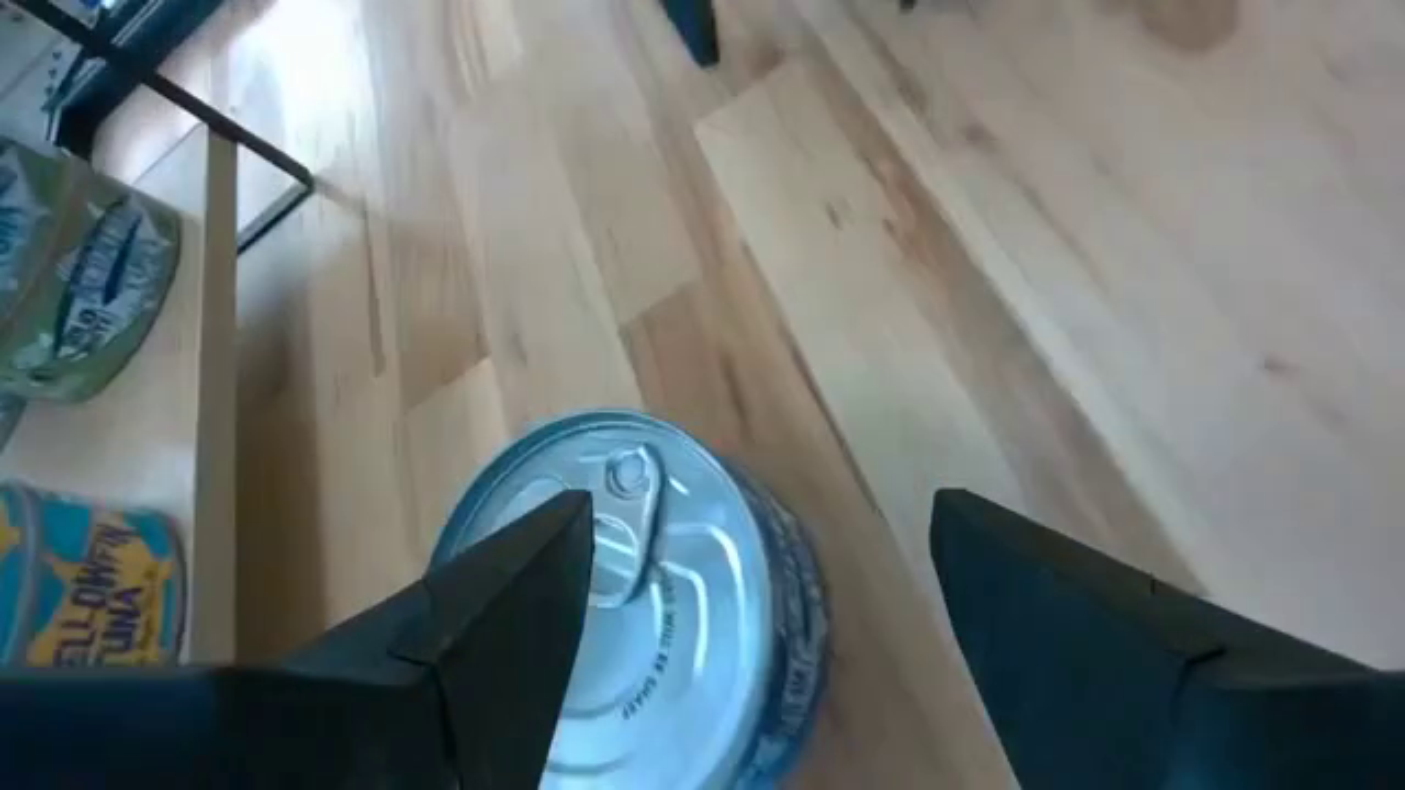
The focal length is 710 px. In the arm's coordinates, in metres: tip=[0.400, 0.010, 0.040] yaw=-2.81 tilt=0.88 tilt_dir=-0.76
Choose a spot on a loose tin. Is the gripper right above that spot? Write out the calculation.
Loose tin: pixel (659, 604)
Where the gripper would land: (867, 572)
Error right in the image ≈ -0.026 m
Error up in the image ≈ -0.009 m
Image right, in the arm's axes = (cos(yaw), sin(yaw)) = (cos(-2.81), sin(-2.81)) = (-0.946, -0.326)
Image up, in the arm's axes = (-sin(yaw), cos(yaw)) = (0.326, -0.946)
Move = error right · image right + error up · image up = -0.026 · (-0.946, -0.326) + (-0.009) · (0.326, -0.946) = (0.022, 0.017) m
Target = tip + move = (0.400, 0.010) + (0.022, 0.017) = (0.422, 0.027) m
Length of the move = √(0.022² + 0.017²) = 0.028 m
Lined up (within 0.02 m)? 0.028 ≥ 0.02, so no
